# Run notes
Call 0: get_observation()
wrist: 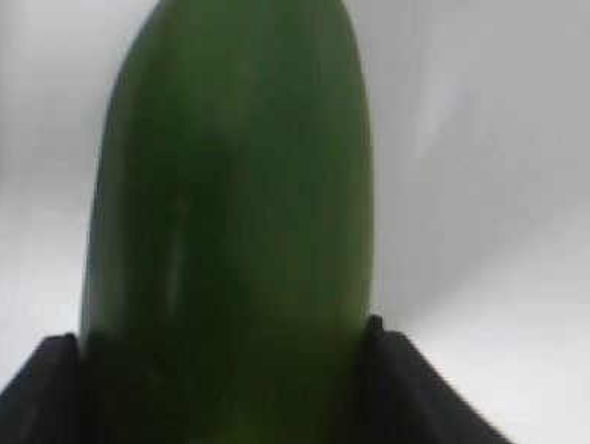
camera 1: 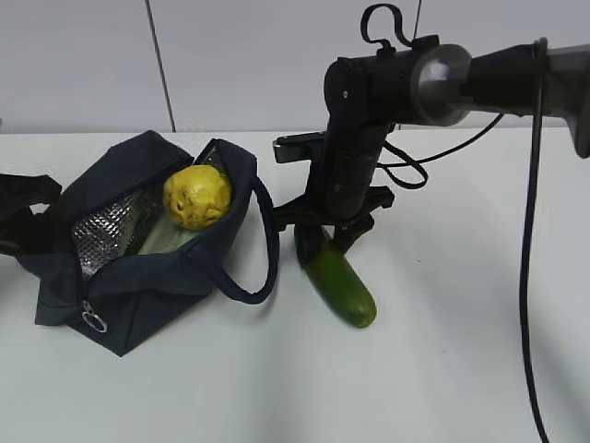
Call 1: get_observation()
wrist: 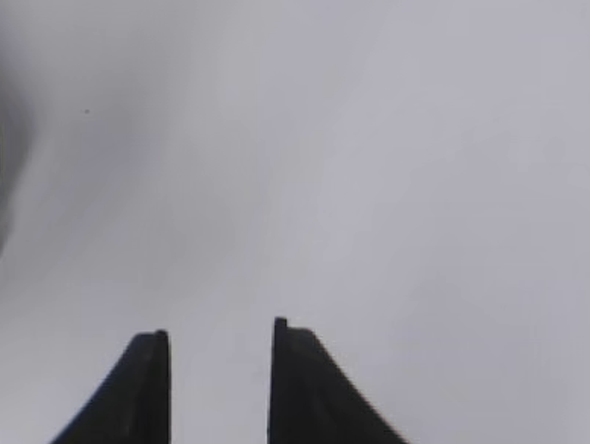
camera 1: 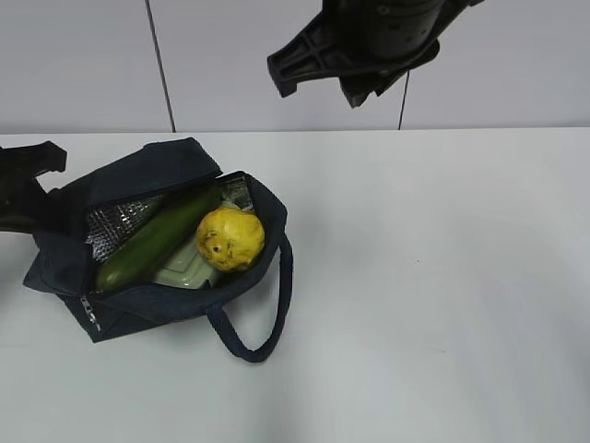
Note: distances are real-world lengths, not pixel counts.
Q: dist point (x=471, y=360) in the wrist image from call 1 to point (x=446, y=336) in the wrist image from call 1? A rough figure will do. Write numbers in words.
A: two centimetres
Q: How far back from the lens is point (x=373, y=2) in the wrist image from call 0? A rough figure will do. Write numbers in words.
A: thirteen centimetres
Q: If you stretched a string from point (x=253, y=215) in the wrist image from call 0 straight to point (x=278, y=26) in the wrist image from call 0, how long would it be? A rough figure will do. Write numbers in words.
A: three centimetres
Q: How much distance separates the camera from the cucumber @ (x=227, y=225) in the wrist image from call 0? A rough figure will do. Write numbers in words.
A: ten centimetres
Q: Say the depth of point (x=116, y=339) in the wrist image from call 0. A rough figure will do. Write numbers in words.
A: ten centimetres
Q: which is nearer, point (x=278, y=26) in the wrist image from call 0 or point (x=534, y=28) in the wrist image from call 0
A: point (x=278, y=26) in the wrist image from call 0
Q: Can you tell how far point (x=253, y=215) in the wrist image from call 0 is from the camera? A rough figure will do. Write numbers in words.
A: ten centimetres
